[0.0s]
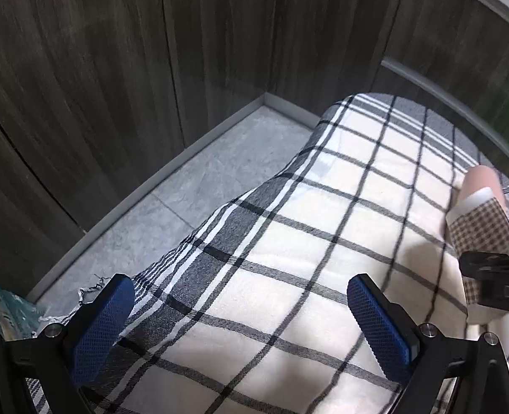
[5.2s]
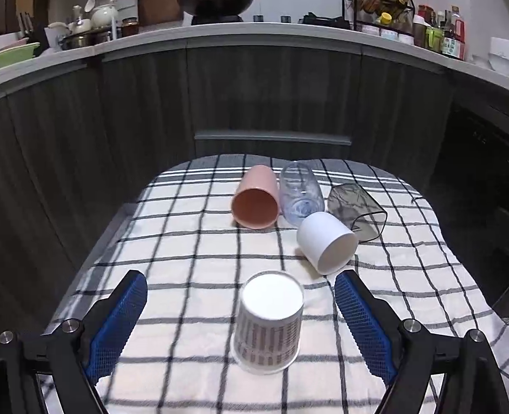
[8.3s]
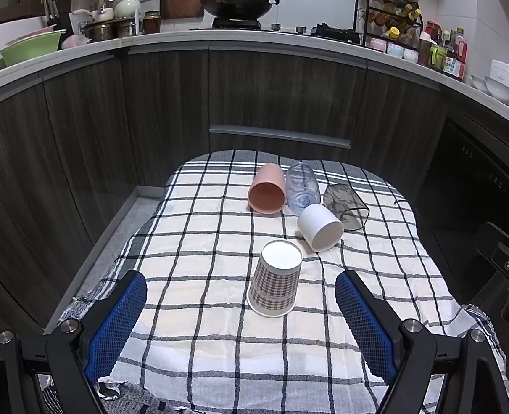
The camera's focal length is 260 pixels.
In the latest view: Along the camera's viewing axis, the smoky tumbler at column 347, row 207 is fifty-one centimetres out.
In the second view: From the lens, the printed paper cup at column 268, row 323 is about eighteen centimetres away.
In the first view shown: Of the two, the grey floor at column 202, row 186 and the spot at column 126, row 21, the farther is the grey floor at column 202, row 186.
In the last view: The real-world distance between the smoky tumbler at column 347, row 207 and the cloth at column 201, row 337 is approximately thirty-seven centimetres.
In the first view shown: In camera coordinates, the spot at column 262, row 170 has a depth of ninety centimetres.
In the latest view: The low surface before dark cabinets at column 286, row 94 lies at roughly ninety-one centimetres from the camera.
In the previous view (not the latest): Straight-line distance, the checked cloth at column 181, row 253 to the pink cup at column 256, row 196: fourteen centimetres.
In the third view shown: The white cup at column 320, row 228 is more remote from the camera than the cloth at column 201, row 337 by eleven centimetres.
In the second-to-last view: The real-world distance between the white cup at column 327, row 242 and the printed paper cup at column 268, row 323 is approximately fifteen centimetres.
